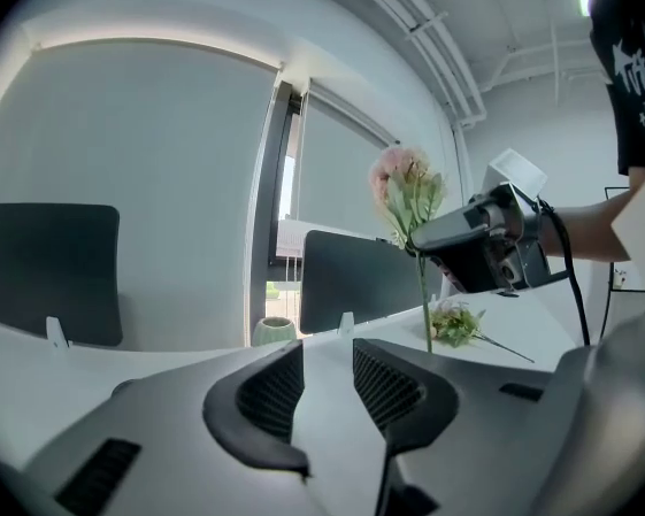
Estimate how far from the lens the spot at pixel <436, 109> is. Approx. 116.2 cm.
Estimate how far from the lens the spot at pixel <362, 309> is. Approx. 46.2 cm.
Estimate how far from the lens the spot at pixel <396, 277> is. Approx. 54.1 cm.
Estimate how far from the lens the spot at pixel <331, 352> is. Approx. 33.6 cm.
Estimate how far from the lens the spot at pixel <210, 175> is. Approx. 40.3 cm.
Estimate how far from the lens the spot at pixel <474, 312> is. Approx. 60.2 cm.
